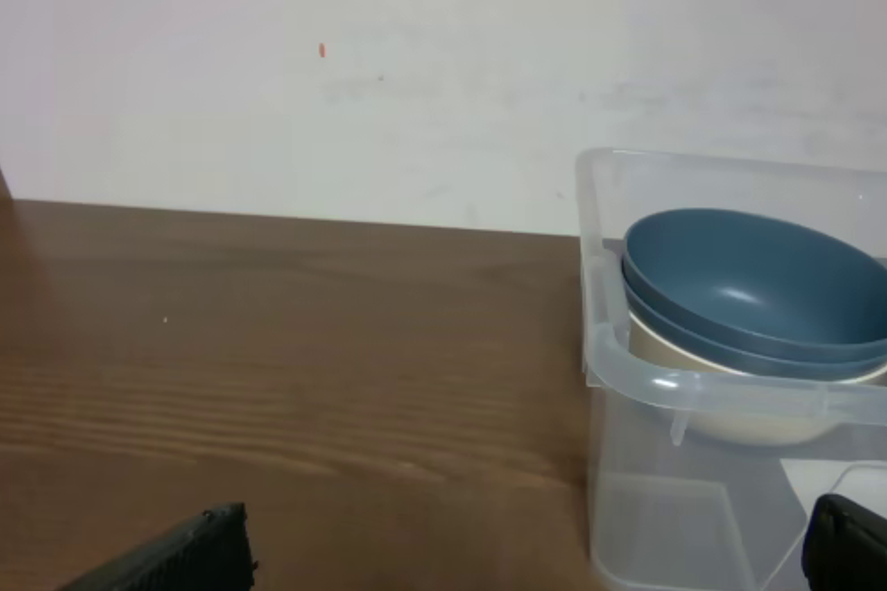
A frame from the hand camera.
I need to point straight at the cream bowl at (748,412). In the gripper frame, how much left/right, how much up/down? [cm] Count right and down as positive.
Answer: [7.3, 3.3]
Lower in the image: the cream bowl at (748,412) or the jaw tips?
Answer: the jaw tips
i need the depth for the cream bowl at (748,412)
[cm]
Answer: 18.1
